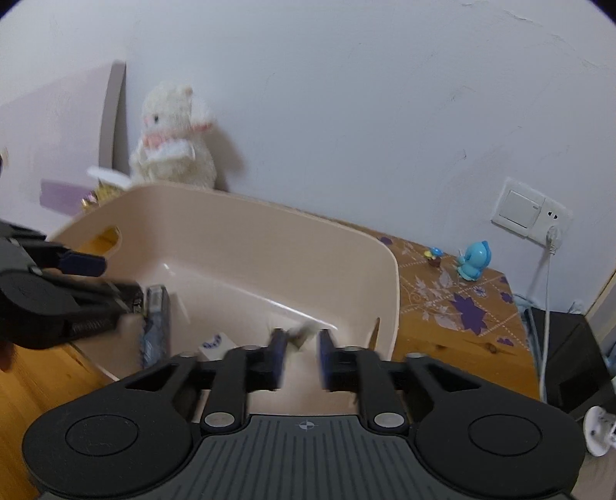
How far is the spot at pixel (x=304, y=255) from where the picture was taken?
Around 28.7 cm.

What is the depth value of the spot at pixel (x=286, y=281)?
It's roughly 31.2 cm from the lens.

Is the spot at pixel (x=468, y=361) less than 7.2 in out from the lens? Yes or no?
No.

